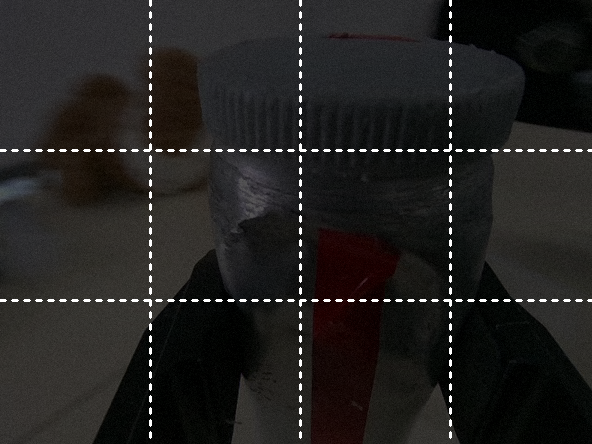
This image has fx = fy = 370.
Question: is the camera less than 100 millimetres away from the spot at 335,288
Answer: yes

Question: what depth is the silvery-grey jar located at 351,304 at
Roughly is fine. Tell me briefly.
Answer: Estimated at 57 millimetres.

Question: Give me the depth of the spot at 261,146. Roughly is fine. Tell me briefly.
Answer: 53 millimetres, roughly.

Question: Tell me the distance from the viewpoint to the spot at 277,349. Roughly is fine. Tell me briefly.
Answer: Estimated at 65 millimetres.

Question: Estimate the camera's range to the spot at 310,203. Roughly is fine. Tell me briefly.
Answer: 54 millimetres, roughly.

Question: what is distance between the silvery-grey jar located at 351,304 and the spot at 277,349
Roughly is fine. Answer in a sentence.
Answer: It comes to 18 millimetres.

